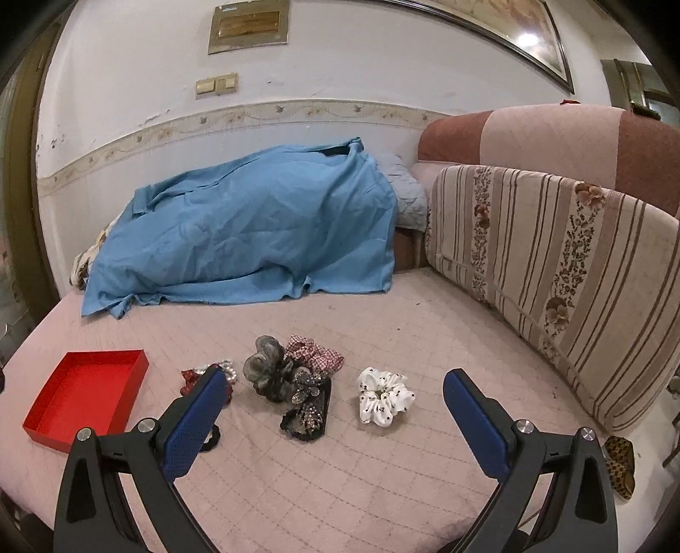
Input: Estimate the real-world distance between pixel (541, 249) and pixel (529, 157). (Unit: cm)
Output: 25.5
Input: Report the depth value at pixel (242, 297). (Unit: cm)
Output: 63.5
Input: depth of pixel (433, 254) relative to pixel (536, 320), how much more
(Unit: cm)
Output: 36.0
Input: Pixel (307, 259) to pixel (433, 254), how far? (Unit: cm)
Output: 36.8
